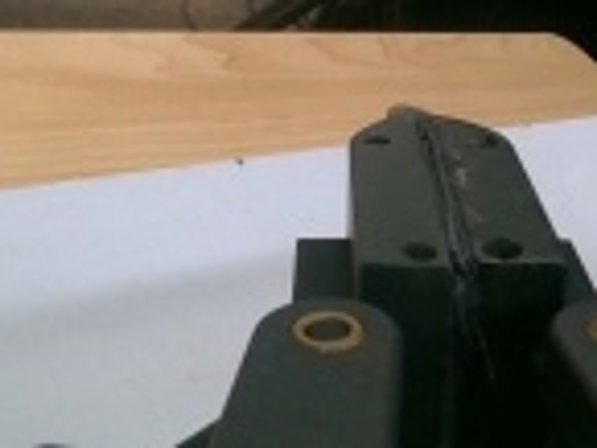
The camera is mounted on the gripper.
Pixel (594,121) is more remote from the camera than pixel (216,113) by 125 mm.
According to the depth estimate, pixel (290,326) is 76 mm from the camera.
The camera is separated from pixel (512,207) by 95 mm.
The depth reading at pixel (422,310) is 85 mm.
